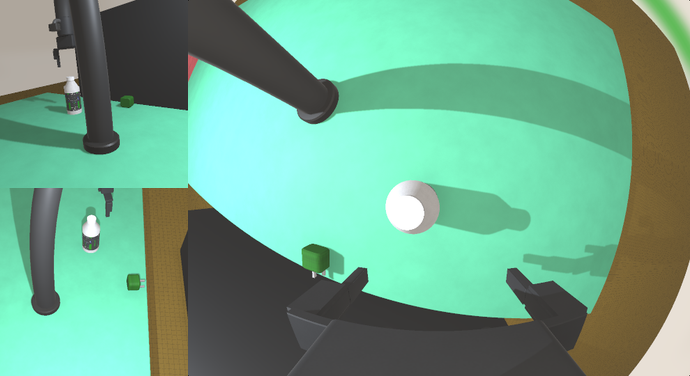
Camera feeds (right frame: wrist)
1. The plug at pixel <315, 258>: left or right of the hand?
left
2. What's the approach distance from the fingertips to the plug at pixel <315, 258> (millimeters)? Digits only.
135
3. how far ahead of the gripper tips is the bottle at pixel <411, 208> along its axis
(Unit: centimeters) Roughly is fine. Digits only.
3
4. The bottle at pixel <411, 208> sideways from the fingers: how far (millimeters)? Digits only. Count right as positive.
-22
